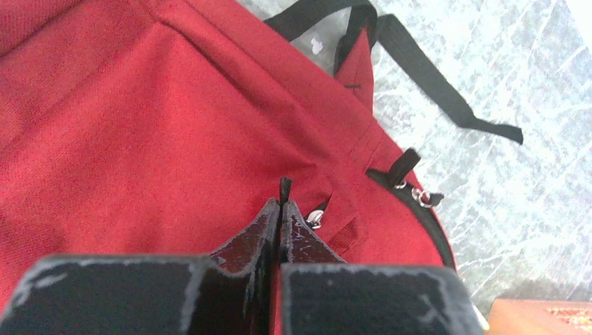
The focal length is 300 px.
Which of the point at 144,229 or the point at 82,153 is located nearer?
the point at 82,153

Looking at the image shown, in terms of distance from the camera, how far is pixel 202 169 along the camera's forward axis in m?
0.187

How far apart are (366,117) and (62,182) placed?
0.641ft

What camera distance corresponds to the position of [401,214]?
0.775 feet

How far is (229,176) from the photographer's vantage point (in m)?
0.194

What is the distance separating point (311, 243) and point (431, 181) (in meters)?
0.290

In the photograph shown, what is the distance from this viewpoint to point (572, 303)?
492mm

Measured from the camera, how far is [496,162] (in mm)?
376

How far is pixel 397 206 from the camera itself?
0.237m

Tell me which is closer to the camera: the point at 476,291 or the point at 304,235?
the point at 304,235

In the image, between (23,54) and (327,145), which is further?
(327,145)

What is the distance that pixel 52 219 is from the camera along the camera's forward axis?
159mm

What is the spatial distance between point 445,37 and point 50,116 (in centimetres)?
34.0

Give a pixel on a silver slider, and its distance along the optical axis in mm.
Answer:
(315, 220), 197 mm

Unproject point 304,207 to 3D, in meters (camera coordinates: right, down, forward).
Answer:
(0.006, 0.025, 0.199)

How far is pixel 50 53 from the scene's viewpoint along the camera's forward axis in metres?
0.156

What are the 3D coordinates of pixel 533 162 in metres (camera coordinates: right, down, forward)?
(0.325, -0.010, 0.406)

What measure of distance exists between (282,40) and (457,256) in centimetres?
34.2
